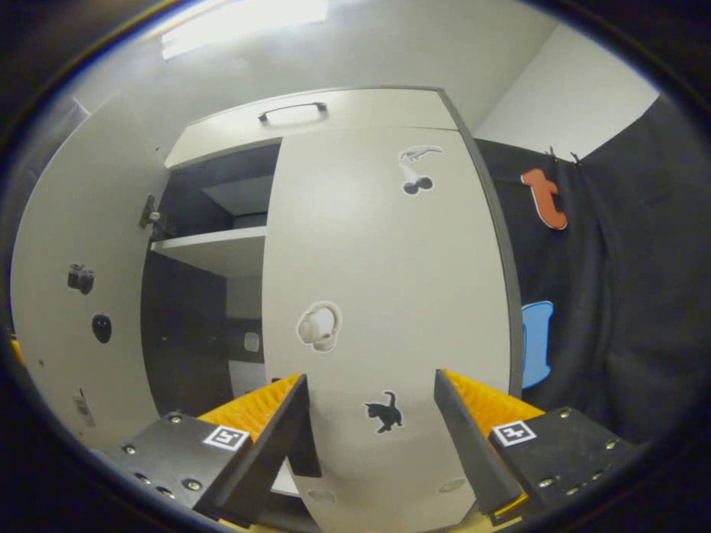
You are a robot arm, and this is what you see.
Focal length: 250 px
Operator: distance from point (316, 156) to the pale shelf near (218, 248)?
Robot: 0.218 meters
Operator: Which of the two, point (316, 156) or the pale shelf near (218, 248), is further from the camera?
Robot: the pale shelf near (218, 248)
Operator: how far apart point (562, 367) and point (371, 354)
Robot: 0.788 meters
